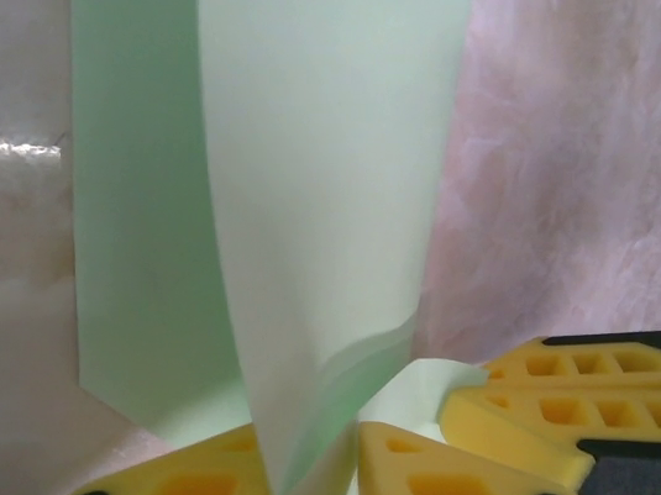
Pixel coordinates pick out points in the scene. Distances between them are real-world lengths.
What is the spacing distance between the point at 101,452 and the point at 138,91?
0.214ft

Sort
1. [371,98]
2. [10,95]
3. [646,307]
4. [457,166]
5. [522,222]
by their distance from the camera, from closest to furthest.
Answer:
[10,95]
[371,98]
[457,166]
[522,222]
[646,307]

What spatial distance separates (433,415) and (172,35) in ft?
0.318

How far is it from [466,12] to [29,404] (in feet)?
0.445

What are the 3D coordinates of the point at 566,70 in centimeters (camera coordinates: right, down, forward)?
(8.5, -6.4, 17.9)

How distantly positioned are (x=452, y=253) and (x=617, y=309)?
0.191m

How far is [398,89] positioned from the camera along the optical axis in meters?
0.118

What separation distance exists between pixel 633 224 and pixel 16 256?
29.3 cm

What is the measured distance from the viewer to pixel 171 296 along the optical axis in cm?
9.0

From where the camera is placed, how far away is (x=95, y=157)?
3.00 inches

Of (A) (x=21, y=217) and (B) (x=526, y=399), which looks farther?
(B) (x=526, y=399)

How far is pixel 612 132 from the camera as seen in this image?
220mm

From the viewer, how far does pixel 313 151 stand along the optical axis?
0.336 feet

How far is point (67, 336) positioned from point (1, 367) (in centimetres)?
1.0

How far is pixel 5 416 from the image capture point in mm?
75

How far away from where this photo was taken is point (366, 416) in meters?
0.094

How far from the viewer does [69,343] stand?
79mm

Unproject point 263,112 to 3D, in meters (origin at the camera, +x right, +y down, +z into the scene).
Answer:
(-0.013, -0.025, 0.092)

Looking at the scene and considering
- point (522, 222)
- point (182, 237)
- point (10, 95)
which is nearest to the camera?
point (10, 95)

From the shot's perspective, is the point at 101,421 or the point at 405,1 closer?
the point at 101,421

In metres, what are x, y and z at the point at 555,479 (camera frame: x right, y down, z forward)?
(0.044, 0.046, 0.094)

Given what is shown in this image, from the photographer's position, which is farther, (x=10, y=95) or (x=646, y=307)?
(x=646, y=307)

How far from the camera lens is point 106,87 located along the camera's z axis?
0.075m
